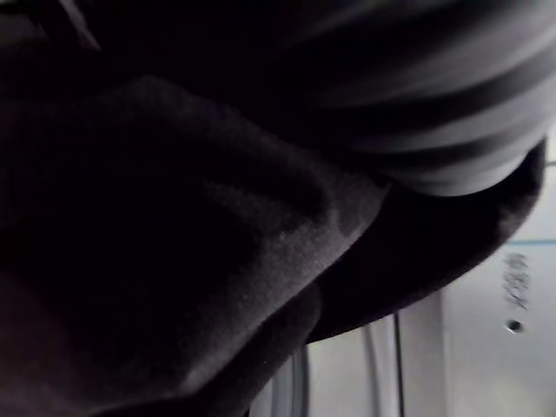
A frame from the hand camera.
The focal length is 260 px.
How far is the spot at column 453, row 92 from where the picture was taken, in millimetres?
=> I'd say 55 millimetres.
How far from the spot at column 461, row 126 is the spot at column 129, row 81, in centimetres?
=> Looks like 8.0 centimetres.
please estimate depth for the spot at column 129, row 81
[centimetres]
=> Looks like 6.5 centimetres.
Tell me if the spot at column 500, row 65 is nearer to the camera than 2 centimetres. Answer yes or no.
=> no
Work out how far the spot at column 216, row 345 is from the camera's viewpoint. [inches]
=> Looks like 2.5 inches.
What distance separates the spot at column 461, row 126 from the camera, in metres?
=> Roughly 0.061 metres from the viewpoint.
